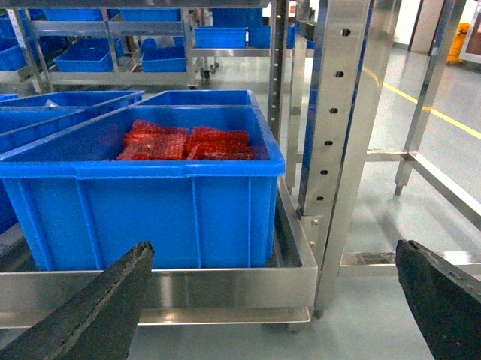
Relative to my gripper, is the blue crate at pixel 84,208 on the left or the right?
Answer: left
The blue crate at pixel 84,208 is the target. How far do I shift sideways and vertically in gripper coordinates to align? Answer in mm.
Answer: left by 203 mm / down by 132 mm
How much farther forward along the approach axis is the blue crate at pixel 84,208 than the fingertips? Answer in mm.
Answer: roughly 217 mm
